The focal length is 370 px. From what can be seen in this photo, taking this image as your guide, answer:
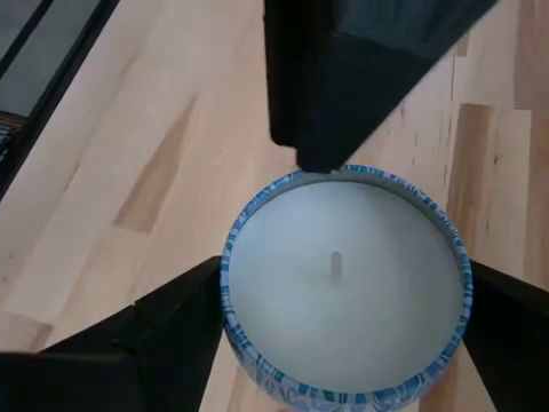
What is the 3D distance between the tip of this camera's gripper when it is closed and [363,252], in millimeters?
10

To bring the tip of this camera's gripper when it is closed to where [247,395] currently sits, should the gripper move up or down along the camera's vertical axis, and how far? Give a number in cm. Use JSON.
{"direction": "down", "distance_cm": 8.4}

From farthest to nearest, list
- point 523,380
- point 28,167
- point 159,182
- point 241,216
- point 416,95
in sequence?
point 28,167
point 159,182
point 416,95
point 241,216
point 523,380

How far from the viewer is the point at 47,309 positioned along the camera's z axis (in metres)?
0.255

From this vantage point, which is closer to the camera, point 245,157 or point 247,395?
point 247,395

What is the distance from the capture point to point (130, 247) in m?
0.259

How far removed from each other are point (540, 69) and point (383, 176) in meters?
0.215

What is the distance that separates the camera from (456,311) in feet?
0.280

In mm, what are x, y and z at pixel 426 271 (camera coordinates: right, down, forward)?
(40, 17, 94)

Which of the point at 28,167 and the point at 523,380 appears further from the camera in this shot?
the point at 28,167

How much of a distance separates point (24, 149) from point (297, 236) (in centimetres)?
30.6

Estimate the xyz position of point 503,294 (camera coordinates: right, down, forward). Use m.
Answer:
(0.049, 0.019, 0.075)

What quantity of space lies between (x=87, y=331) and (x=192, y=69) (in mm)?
283

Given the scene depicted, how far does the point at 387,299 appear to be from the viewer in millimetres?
92

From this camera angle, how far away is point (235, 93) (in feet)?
0.955

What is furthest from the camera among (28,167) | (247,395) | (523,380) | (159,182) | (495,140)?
(28,167)

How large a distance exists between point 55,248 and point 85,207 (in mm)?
34

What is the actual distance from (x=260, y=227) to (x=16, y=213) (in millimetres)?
268

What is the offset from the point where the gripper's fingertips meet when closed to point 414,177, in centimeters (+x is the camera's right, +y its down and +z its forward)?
(6.8, -3.6, 12.0)

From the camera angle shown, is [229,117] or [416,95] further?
[229,117]

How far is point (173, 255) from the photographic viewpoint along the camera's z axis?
0.248 meters

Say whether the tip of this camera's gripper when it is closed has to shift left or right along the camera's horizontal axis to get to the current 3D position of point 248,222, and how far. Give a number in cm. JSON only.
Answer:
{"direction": "left", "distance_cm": 2.8}

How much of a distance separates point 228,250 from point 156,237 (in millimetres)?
173

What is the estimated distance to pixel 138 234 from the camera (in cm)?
26.1

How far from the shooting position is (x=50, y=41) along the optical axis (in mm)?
370

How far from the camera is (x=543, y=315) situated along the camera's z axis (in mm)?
65

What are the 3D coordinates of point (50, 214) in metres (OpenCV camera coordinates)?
(-0.163, 0.006, 0.286)
